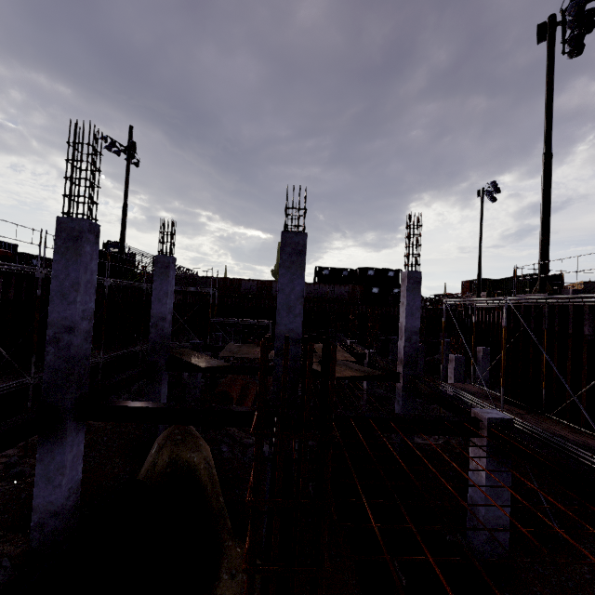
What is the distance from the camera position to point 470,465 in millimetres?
7371

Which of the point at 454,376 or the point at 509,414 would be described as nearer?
the point at 509,414

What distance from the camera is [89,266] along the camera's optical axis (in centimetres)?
692

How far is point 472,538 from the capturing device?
7.14m

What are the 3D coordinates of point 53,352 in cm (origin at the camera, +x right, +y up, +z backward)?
(-536, -122, -654)

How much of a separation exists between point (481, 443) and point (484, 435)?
0.89 ft

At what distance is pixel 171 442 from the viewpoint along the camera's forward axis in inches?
325

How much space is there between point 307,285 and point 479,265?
19340 mm

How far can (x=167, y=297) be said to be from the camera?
1159 centimetres

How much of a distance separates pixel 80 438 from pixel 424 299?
64.2 meters

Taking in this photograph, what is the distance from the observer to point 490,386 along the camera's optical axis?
880 inches

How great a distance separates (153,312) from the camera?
37.9 ft

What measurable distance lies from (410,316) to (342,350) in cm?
596

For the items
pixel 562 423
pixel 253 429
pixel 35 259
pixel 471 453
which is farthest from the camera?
pixel 35 259

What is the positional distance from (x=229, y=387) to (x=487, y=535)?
1297 cm

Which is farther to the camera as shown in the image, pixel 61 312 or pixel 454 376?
pixel 454 376

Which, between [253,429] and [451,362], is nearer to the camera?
[253,429]

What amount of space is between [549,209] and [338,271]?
3275cm

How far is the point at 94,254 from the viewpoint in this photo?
23.2 feet

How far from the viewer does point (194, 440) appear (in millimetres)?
8656

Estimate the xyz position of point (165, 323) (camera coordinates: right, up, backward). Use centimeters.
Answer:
(-515, -99, -1155)

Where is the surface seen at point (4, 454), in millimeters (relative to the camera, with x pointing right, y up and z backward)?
(-10560, -5640, -10711)

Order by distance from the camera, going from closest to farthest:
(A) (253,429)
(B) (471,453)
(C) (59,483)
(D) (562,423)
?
(A) (253,429) → (C) (59,483) → (B) (471,453) → (D) (562,423)
